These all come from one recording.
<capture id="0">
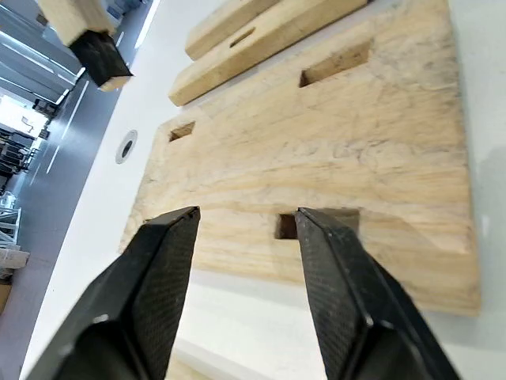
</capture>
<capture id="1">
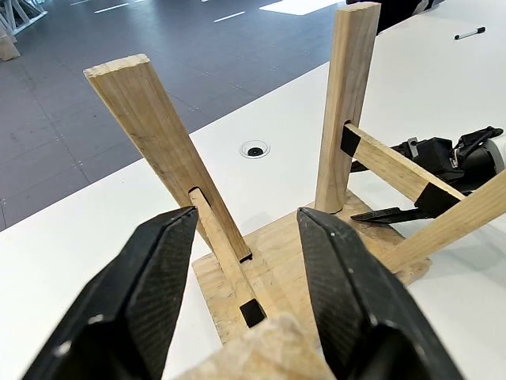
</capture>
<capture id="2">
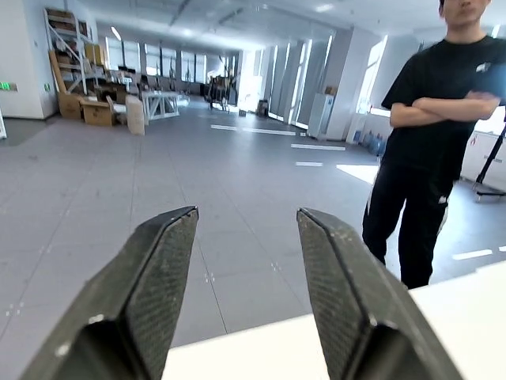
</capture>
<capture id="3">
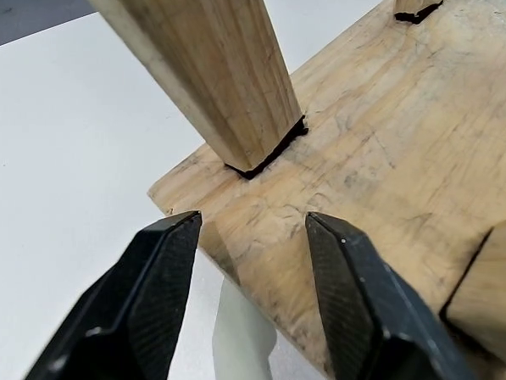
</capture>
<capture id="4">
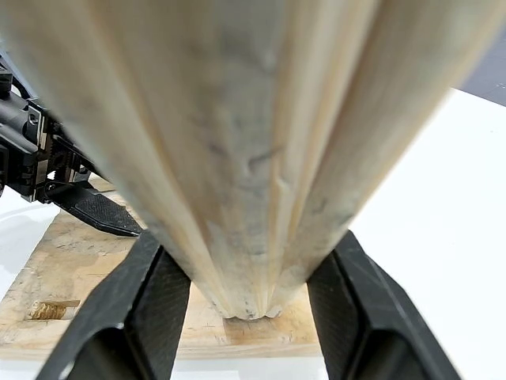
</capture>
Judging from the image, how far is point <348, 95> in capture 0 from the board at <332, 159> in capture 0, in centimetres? 3.5cm
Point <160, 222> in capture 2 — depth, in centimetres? 7.6cm
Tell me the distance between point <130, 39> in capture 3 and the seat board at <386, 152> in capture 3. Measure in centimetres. 11.0cm
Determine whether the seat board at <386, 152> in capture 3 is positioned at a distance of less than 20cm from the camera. Yes
